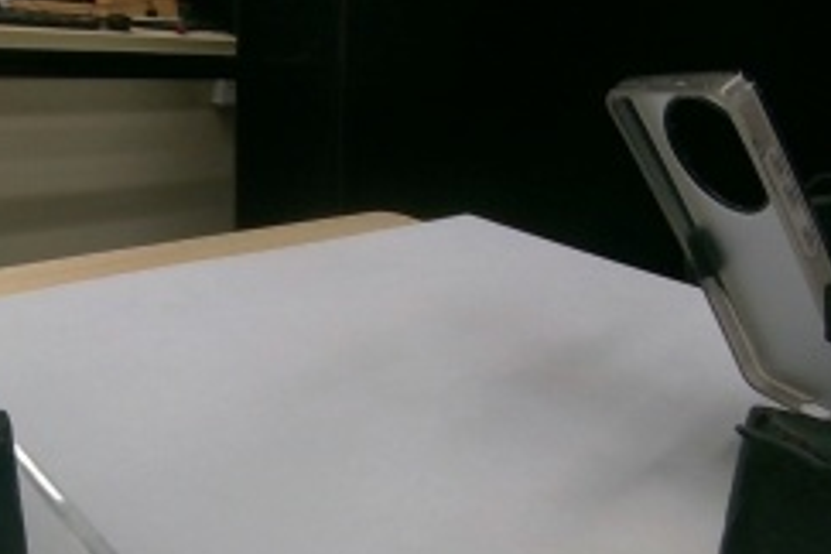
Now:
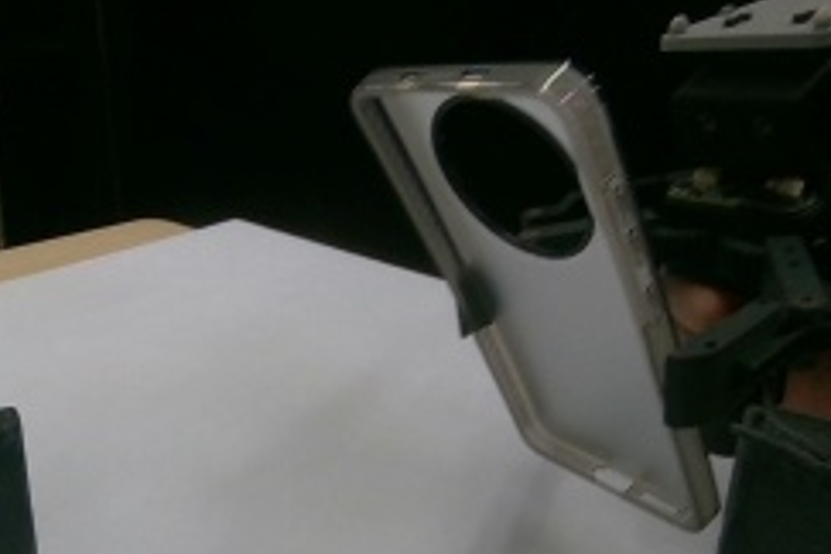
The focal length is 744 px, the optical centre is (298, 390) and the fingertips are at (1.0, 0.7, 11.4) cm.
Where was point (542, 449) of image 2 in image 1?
[759, 387]
